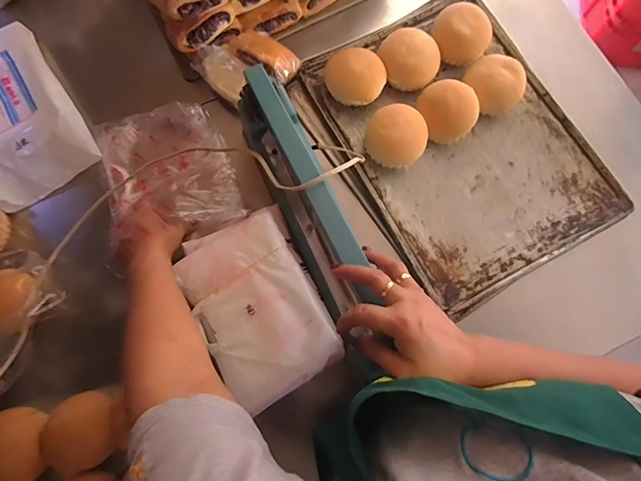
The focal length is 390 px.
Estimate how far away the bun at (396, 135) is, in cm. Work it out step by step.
Endpoints: (364, 135), (428, 135)
Physical span: about 9.6 cm
Apparent span = 428 - 364 = 64 px
Depth = focal length * physical span / apparent span = 390 * 9.6 / 64 = 58.5 cm
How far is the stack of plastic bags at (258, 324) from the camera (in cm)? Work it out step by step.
Endpoints: (218, 230), (296, 387)
Physical span: about 21.7 cm
Apparent span = sqrt((296 - 218)^2 + (387 - 230)^2) = 175 px
Depth = focal length * physical span / apparent span = 390 * 21.7 / 175 = 48.4 cm
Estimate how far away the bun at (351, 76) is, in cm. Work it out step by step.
Endpoints: (323, 76), (387, 76)
Physical span: about 9.8 cm
Apparent span = 387 - 323 = 64 px
Depth = focal length * physical span / apparent span = 390 * 9.8 / 64 = 59.7 cm
